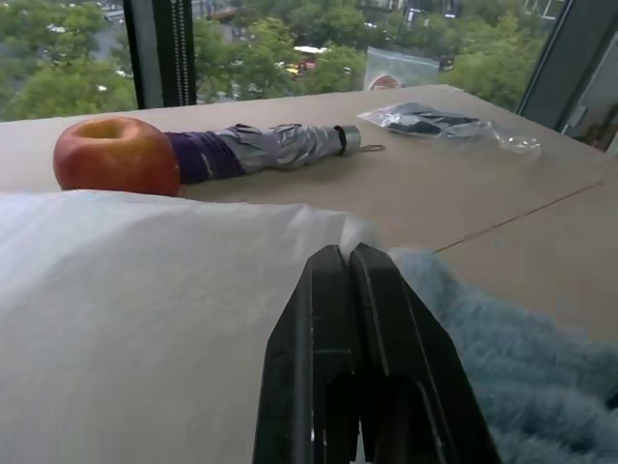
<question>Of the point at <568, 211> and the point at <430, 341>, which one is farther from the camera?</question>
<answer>The point at <568, 211> is the farther one.</answer>
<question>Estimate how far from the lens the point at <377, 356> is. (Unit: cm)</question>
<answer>Roughly 6.1 centimetres from the viewpoint.</answer>
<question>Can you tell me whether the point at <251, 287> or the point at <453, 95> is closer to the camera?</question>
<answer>That would be the point at <251, 287>.</answer>
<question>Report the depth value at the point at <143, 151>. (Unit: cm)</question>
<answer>Depth: 28.5 centimetres.</answer>
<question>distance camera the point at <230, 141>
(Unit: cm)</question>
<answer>36.6 centimetres, roughly.</answer>
